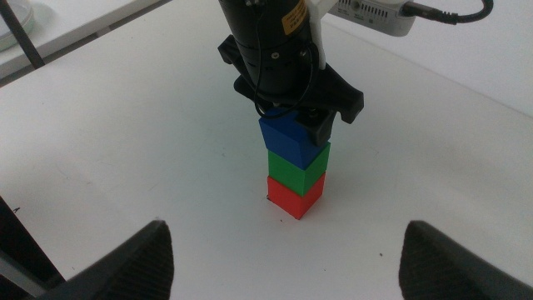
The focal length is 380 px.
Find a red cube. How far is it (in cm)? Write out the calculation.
Pixel: (293, 197)
Opposite edges: (268, 198), (320, 196)
Span in the image = sqrt((320 - 268)^2 + (198 - 196)^2) = 52 px
Actual span ≈ 6.5 cm
Distance from the camera = focal length * actual span / span in the image = 380 * 6.5 / 52 = 47.5 cm
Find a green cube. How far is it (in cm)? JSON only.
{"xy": [296, 171], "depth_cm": 39.5}
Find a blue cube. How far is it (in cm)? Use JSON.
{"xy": [290, 138], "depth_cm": 35.2}
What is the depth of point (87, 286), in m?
0.08
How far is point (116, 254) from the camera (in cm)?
9.2
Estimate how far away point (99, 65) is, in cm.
66.9
